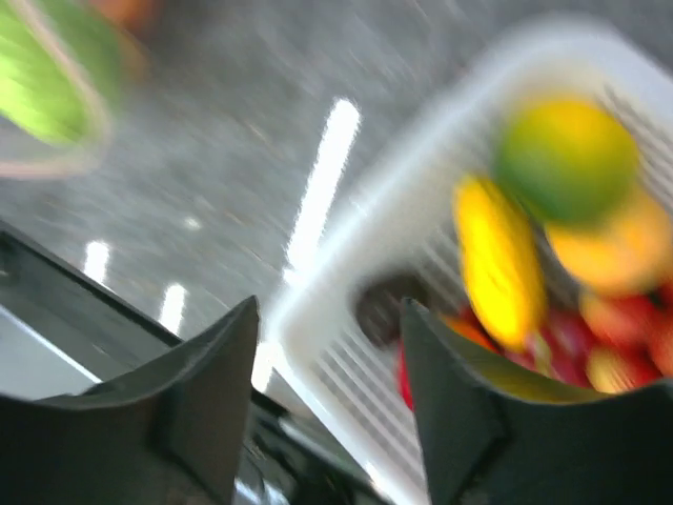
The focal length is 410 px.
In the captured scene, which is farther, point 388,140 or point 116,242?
point 116,242

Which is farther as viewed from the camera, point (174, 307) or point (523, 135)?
point (174, 307)

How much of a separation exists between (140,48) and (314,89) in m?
0.194

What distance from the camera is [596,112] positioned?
0.196 metres

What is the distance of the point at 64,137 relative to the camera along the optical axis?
0.266 m

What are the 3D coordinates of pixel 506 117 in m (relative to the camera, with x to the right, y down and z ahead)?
(0.092, -0.073, 0.218)

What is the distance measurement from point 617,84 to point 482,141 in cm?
6.8

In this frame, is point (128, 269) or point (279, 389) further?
point (128, 269)

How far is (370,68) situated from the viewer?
31.9 centimetres

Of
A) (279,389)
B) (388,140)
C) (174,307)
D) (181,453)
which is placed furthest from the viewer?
(174,307)

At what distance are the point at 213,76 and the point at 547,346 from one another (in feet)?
1.148

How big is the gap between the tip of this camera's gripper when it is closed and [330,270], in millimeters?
113

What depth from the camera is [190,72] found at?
0.383 meters

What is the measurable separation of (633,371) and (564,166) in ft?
0.428

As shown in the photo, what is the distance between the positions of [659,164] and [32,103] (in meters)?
0.354

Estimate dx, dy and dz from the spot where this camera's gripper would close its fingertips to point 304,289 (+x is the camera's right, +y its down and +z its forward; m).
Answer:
(-0.018, 0.003, 0.117)

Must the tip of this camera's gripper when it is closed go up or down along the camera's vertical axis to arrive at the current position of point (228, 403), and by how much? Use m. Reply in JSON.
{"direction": "down", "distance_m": 0.018}

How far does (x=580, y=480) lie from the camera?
4.8cm

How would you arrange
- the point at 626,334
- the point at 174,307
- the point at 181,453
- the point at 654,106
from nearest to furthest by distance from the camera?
the point at 181,453, the point at 654,106, the point at 626,334, the point at 174,307

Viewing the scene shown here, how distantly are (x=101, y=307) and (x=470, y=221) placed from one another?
0.463 m

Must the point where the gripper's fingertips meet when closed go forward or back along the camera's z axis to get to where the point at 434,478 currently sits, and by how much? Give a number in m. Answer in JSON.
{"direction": "back", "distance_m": 0.046}

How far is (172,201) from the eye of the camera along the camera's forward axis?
0.427 m

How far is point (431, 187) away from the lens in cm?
25.0

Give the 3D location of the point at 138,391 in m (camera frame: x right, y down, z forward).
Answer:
(-0.035, 0.024, 0.072)

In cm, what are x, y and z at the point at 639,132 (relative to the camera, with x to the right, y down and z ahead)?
(14.5, -5.8, 19.3)

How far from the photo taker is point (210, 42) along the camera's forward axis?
1.205 ft

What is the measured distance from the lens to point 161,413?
0.066 metres
